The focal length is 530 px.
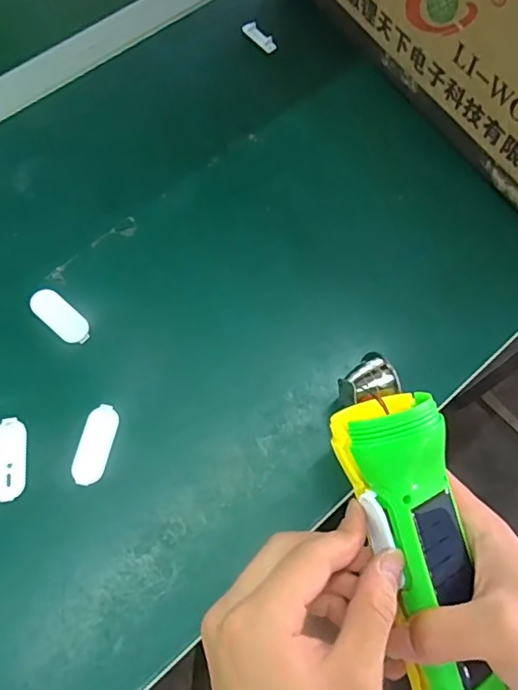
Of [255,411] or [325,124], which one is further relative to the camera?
[325,124]

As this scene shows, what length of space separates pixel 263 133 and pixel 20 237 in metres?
0.208

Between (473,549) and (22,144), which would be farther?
(22,144)

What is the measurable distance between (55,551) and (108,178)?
0.888 ft

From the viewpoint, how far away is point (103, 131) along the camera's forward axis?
42.7 centimetres

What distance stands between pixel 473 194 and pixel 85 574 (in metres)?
0.381

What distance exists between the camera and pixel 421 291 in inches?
15.67

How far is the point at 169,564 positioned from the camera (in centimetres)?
31.2

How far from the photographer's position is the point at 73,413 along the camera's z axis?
0.344 metres

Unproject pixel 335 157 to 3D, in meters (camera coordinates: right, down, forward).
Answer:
(0.062, -0.151, 0.425)

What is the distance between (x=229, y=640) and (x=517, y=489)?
1.031 m

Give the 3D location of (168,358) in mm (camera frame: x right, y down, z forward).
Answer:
(-61, 9, 356)

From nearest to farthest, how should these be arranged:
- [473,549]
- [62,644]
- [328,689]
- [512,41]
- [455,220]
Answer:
1. [328,689]
2. [473,549]
3. [62,644]
4. [512,41]
5. [455,220]

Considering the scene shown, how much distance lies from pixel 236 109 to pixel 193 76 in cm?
4.8

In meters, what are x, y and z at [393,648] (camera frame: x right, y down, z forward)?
(0.063, 0.142, 0.247)

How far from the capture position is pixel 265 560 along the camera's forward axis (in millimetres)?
244

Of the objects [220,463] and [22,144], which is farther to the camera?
[22,144]

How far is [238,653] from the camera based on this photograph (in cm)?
20.5

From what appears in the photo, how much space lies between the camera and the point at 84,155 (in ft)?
1.376

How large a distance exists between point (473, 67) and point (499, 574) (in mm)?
325

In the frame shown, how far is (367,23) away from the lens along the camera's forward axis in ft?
1.431

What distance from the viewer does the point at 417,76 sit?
16.51 inches

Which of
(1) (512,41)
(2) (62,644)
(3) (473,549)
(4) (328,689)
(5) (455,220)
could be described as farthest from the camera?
(5) (455,220)
